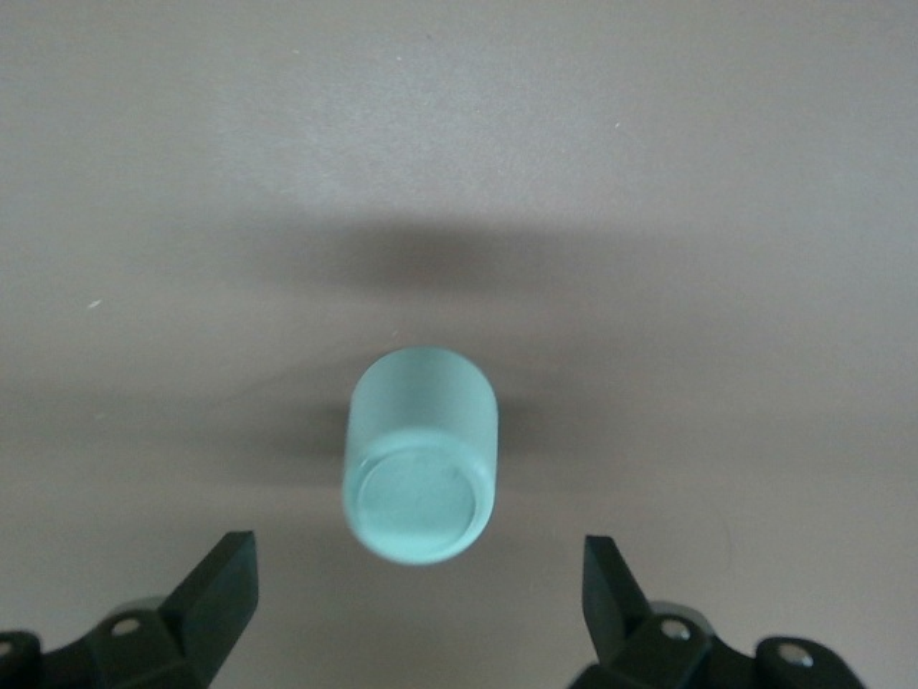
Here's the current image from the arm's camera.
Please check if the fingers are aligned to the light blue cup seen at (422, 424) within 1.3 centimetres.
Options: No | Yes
No
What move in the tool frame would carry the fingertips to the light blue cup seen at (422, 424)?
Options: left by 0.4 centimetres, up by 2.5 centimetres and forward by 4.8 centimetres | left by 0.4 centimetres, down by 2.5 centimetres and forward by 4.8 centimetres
left by 0.4 centimetres, up by 2.5 centimetres and forward by 4.8 centimetres
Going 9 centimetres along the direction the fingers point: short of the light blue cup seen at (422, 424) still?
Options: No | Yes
No
